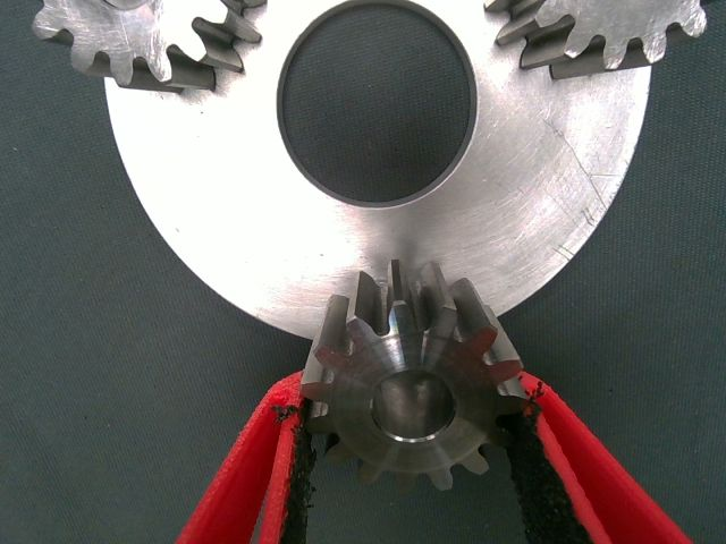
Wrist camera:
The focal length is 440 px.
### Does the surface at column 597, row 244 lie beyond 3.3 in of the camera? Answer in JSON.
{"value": true}

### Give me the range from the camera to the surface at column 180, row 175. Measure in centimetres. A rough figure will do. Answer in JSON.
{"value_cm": 11}

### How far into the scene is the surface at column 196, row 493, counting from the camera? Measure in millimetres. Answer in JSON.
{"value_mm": 160}

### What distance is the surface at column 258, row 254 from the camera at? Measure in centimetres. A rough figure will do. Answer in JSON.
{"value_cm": 12}

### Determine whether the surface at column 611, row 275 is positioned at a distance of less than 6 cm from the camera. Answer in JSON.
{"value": false}

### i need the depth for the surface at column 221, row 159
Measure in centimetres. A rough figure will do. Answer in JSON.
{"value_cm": 11}

